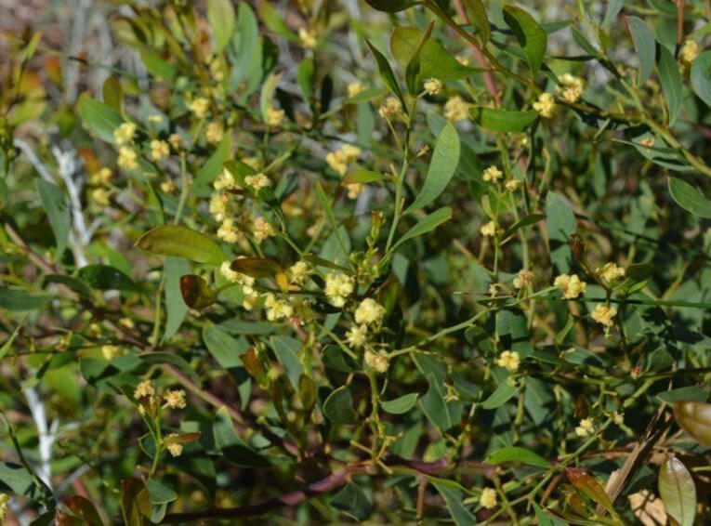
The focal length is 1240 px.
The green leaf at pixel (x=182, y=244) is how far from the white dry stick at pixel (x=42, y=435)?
21.8 cm
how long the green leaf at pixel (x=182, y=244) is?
3.3 cm
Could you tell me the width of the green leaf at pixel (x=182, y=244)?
1.1 cm
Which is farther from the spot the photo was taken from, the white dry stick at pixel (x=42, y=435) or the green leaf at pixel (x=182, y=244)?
The white dry stick
